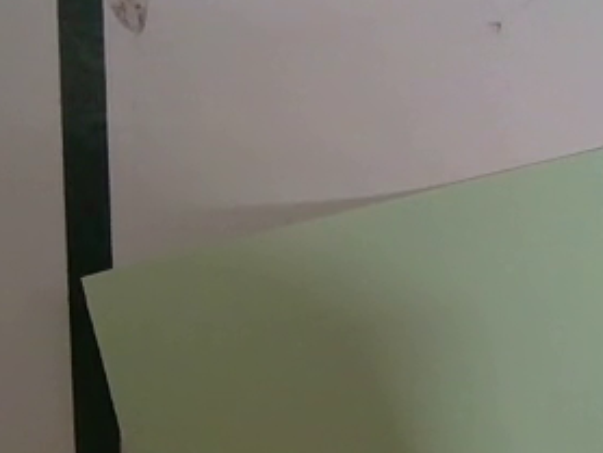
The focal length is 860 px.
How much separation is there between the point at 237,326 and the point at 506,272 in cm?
3.1

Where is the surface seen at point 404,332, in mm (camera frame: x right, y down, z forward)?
(11, 11, 90)

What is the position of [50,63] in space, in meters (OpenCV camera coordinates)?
(-0.022, -0.014, 0.083)

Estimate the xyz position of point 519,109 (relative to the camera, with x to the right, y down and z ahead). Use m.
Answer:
(0.025, -0.014, 0.098)

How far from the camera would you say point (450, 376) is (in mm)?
92

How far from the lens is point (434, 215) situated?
0.093 meters

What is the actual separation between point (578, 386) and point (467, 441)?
0.016 meters

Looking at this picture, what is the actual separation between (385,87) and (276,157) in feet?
0.047

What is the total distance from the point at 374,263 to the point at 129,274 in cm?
2.4

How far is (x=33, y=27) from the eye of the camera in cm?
8.3

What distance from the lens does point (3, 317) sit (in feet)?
0.263

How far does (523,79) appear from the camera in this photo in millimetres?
99

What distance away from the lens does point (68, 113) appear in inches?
3.27

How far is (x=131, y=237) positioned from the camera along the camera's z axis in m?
0.084

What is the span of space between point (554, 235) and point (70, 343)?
54mm

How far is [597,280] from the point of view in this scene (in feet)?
0.328

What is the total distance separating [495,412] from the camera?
3.66 inches
